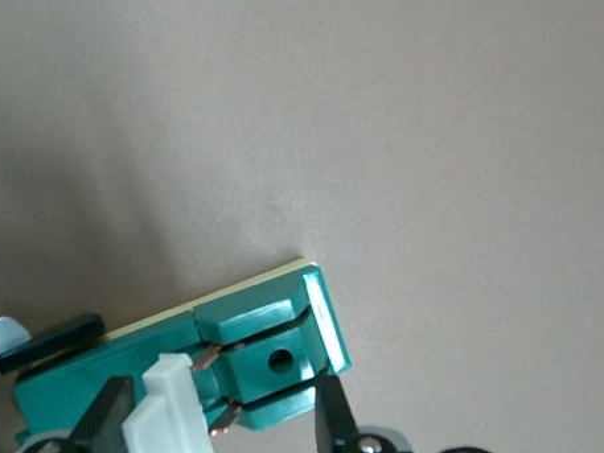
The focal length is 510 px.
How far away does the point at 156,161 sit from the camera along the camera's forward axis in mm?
207

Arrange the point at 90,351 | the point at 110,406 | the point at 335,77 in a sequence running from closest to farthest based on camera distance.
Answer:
the point at 110,406
the point at 90,351
the point at 335,77

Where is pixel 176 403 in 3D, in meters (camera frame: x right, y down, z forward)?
(-0.036, 0.050, 0.142)

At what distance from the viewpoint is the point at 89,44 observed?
0.199 meters

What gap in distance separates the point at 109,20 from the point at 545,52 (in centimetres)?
20.1

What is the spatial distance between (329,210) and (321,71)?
61mm

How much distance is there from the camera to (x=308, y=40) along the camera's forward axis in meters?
0.223

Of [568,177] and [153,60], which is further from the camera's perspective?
[568,177]

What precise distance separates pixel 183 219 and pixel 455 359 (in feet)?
0.463

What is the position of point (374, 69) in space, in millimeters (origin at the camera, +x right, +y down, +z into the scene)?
(32, -70, 231)

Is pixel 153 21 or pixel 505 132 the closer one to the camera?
pixel 153 21

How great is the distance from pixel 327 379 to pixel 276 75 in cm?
13.0

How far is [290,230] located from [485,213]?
9.4 cm

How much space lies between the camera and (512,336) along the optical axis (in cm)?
25.2

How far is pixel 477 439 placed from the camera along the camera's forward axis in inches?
9.79

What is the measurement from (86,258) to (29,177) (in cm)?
3.9

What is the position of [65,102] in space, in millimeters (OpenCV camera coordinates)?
(-95, -50, 198)

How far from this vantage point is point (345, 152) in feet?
0.748

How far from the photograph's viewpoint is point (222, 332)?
170mm

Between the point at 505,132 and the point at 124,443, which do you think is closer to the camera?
the point at 124,443

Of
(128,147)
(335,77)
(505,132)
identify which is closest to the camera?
(128,147)

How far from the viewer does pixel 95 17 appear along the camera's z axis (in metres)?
0.200

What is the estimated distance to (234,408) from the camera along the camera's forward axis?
17.6 centimetres
